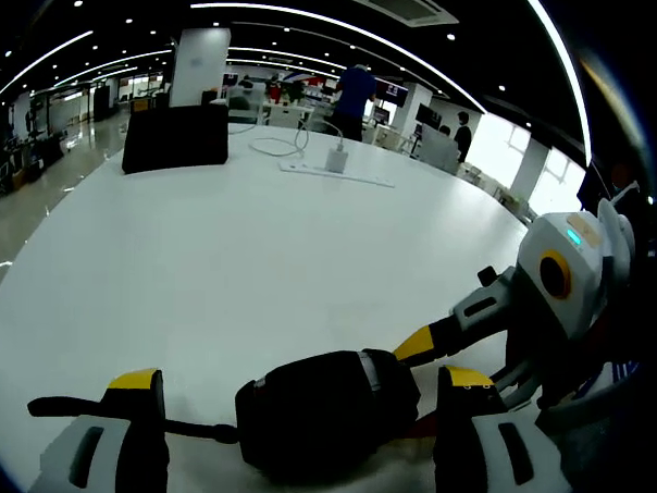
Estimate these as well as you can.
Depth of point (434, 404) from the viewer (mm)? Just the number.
147
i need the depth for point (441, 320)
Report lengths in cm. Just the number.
16.2
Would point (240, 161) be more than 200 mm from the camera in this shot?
Yep.
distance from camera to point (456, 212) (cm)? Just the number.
56.0
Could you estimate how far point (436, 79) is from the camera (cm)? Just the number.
450.2
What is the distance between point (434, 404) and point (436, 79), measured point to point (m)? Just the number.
6.983
